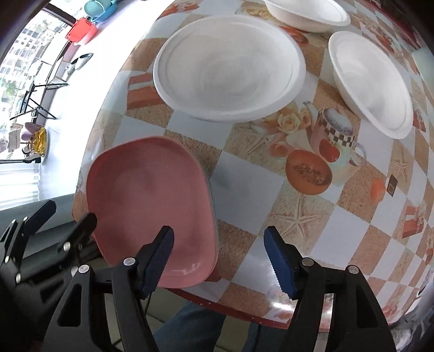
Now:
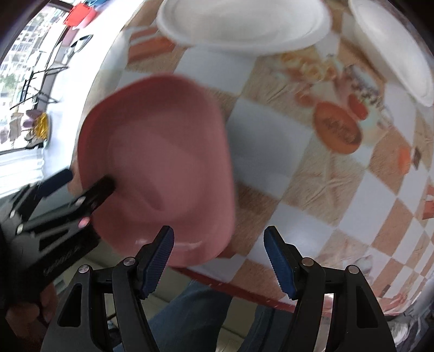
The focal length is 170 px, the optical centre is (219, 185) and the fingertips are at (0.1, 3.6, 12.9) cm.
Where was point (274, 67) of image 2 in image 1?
[252, 122]
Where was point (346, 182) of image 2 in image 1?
[316, 218]
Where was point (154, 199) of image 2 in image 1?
[151, 233]
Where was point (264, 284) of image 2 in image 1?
[247, 303]
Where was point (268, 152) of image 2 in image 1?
[246, 197]
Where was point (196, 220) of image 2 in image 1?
[186, 250]
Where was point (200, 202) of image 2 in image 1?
[189, 237]
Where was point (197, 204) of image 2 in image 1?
[186, 237]
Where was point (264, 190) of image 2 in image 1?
[242, 228]
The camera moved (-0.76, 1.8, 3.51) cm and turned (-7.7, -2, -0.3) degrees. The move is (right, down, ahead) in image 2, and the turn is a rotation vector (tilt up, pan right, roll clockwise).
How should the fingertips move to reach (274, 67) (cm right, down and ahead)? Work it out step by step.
Match in image 1: (252, 122)
Lens distortion: too large to triangulate
Depth by eye ≈ 12.0 cm
Right of the camera ≈ 5.0 cm
Down from the camera ≈ -10.7 cm
From the fingertips = (right, down, depth) - fingertips = (5.0, -10.7, 12.0) - (0.1, 3.6, 12.9) = (4.9, -14.3, -0.9) cm
If I closed now, would that point be between the fingertips? no
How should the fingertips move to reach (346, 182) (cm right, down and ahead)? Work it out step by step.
Match in image 1: (316, 218)
Lens distortion: too large to triangulate
Depth by eye ≈ 12.8 cm
Right of the camera ≈ 12.1 cm
Down from the camera ≈ -0.3 cm
From the fingertips = (right, down, depth) - fingertips = (12.1, -0.3, 12.8) - (0.1, 3.6, 12.9) = (12.0, -3.9, -0.1) cm
If I closed now, would that point be between the fingertips? no
